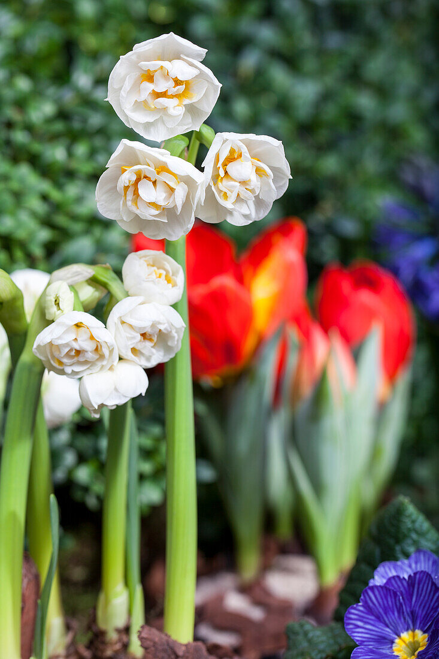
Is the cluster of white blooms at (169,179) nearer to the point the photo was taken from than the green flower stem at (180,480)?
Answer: Yes.
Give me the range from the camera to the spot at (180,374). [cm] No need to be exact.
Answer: From where the picture was taken, the spot at (180,374) is about 31 centimetres away.
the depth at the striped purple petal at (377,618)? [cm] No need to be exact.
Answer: The striped purple petal at (377,618) sits 30 centimetres from the camera.
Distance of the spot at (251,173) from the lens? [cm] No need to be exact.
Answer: From where the picture was taken, the spot at (251,173) is about 28 centimetres away.
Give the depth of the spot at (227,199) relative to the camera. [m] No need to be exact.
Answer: The spot at (227,199) appears at a camera distance of 0.28 metres.
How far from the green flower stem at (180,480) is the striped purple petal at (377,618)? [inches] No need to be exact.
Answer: Taking depth into account, the striped purple petal at (377,618) and the green flower stem at (180,480) are 3 inches apart.
